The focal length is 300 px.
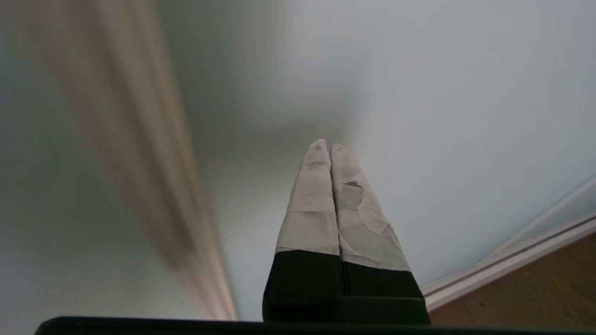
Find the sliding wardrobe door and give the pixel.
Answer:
[152,180]

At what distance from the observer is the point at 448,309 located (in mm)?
892

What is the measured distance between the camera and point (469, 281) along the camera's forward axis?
2.959 ft

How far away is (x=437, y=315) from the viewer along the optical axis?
865 mm

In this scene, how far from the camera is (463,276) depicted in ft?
2.911

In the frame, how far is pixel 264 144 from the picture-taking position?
245 millimetres

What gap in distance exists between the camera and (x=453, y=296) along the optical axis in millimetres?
901
